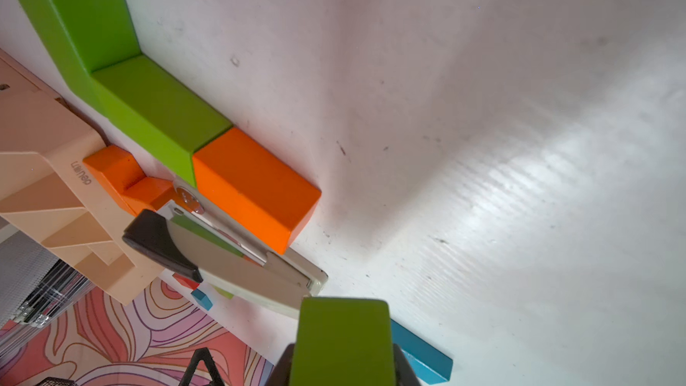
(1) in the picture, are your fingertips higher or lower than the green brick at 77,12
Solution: lower
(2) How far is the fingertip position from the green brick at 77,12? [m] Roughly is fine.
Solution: 0.18 m
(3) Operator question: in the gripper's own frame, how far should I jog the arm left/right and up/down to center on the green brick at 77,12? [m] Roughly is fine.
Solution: left: 0.12 m / up: 0.11 m
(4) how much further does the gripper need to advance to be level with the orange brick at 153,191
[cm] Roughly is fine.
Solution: 15 cm
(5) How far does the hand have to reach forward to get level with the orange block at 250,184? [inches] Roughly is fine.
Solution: 2 in
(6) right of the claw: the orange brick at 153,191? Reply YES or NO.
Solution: NO
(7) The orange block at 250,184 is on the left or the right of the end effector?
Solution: left
